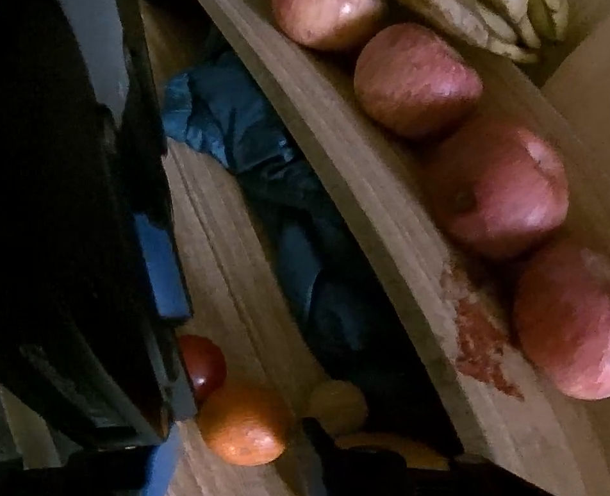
Query: How far away from the viewer does the tangerine at (245, 423) sit? Measure in centimetres.
Result: ~15.3 centimetres
Query: Please tell me whether the spot at (512, 329) or the spot at (230, 438) is farther from the camera.
Result: the spot at (512, 329)
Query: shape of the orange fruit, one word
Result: Round
Query: At what distance from the camera does the spot at (234, 332) appear? Measure in centimetres.
Result: ~20.3 centimetres
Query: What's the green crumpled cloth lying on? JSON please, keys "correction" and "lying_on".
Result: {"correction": "the crumpled cloth is dark blue, not green", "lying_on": "wooden surface"}
Query: distance camera the tomato at (204, 362)
Measure in centimetres.
Result: ~16.7 centimetres
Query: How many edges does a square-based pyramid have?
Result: A square-based pyramid has 8 edges.
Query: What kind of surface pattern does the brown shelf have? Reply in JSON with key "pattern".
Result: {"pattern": "wood grain"}
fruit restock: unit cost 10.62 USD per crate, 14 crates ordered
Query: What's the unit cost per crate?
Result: The unit cost is 10.62 USD per crate.
